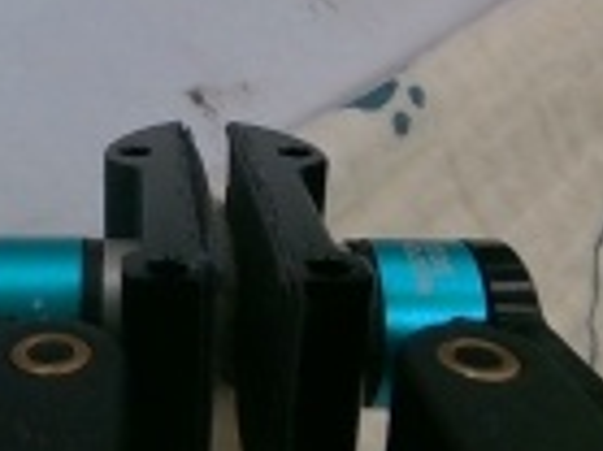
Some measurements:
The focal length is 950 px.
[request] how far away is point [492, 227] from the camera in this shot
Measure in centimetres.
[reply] About 18.0 centimetres.
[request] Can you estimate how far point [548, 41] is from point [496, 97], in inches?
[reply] About 0.8 inches.
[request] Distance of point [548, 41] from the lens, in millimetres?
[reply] About 198 millimetres.
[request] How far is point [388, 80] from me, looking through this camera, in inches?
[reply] About 7.2 inches.
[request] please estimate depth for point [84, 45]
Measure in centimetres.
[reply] About 16.5 centimetres.
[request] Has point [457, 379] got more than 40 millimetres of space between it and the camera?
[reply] Yes.
